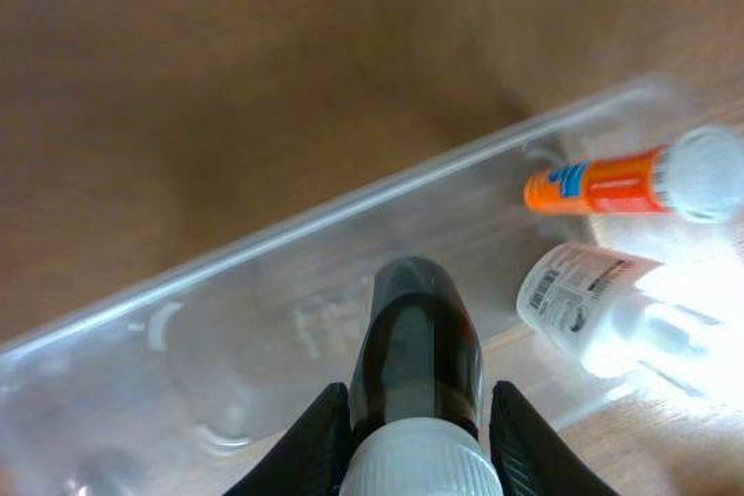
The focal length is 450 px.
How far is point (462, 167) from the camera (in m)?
0.279
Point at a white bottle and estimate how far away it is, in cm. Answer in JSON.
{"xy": [624, 331], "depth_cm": 18.7}
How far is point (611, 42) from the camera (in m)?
0.281
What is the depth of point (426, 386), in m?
0.089
